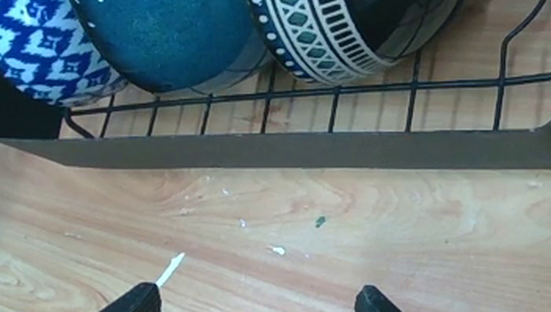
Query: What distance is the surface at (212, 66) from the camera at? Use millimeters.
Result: Around 279 millimeters
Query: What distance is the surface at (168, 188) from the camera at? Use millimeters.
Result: Around 371 millimeters
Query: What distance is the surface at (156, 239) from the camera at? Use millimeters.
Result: Around 367 millimeters
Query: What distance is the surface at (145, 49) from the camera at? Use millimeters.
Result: Around 266 millimeters
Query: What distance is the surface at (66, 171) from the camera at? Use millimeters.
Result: Around 419 millimeters
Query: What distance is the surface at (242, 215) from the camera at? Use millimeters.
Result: Around 340 millimeters
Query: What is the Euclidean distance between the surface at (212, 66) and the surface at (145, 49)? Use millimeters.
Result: Around 29 millimeters
